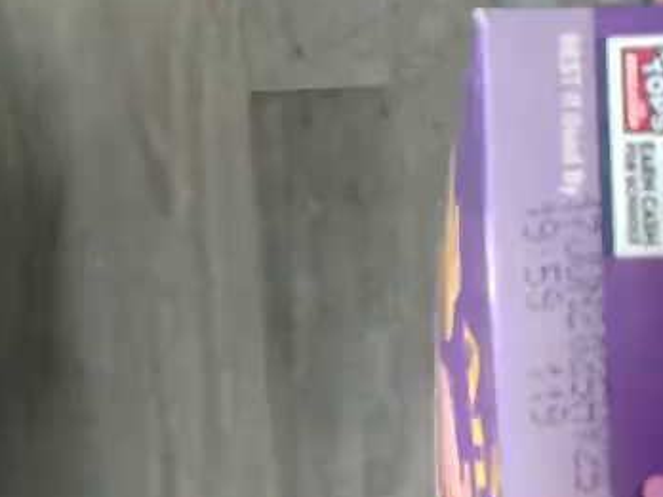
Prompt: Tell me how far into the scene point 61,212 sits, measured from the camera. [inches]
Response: 27.3 inches

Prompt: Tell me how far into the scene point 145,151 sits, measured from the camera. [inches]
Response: 27.2 inches

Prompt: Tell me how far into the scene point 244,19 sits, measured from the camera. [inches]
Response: 27.1 inches

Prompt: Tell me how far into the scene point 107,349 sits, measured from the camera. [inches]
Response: 27.2 inches

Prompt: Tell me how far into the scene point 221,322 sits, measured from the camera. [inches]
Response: 27.2 inches

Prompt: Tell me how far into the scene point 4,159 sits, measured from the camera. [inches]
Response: 27.3 inches

